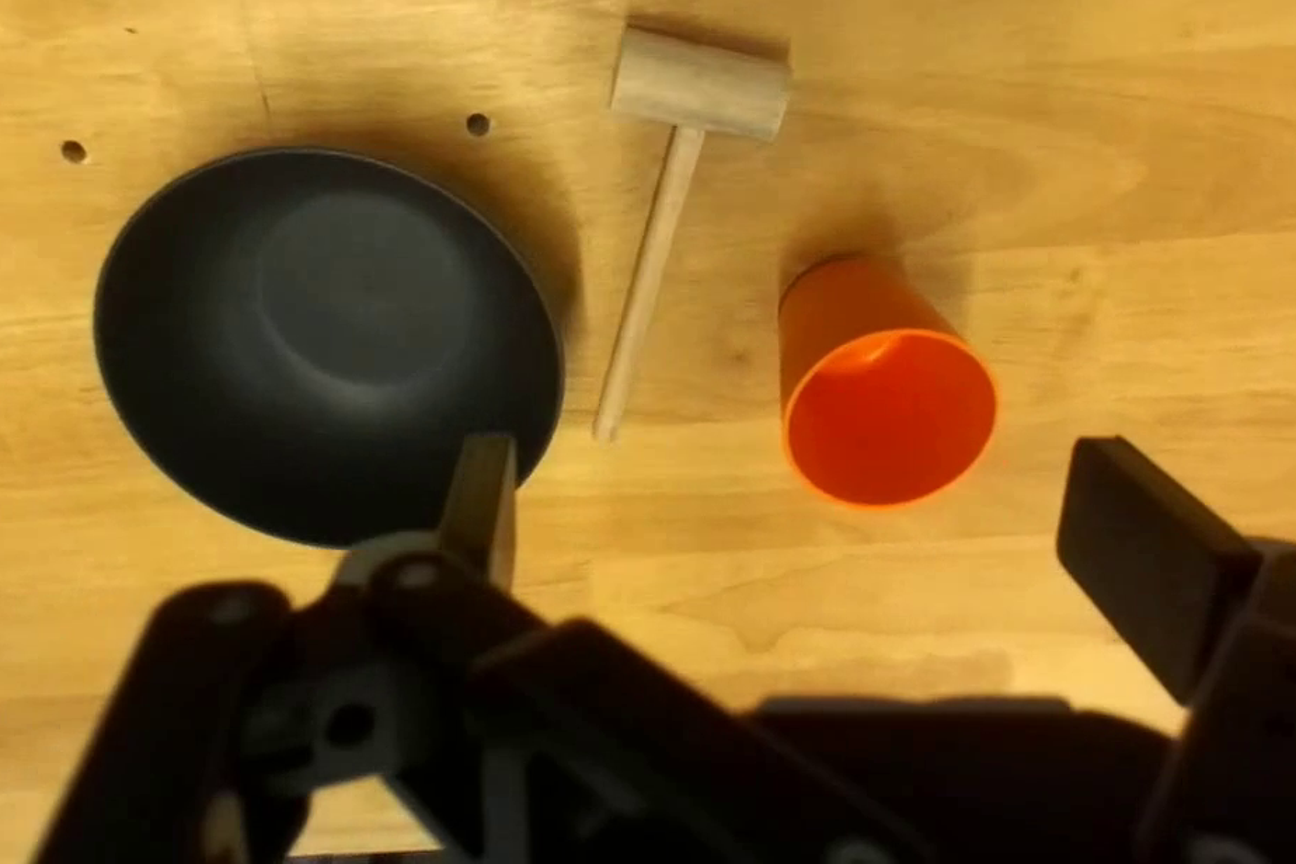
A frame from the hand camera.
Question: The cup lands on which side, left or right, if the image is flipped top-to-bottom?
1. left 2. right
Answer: 2

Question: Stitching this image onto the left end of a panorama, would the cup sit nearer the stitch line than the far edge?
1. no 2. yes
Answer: 2

